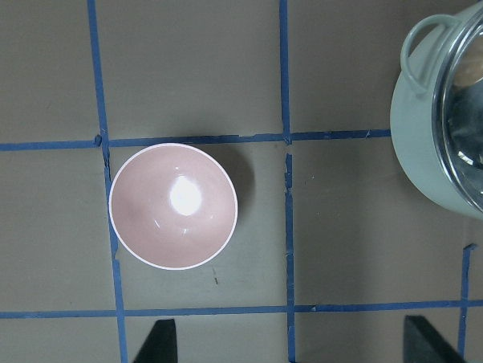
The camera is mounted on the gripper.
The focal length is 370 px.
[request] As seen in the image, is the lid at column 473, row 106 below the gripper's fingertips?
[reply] no
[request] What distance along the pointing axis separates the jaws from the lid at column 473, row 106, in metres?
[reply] 0.281
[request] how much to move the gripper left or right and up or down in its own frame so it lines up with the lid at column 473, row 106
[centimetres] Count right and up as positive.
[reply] [+23.5, +13.0]
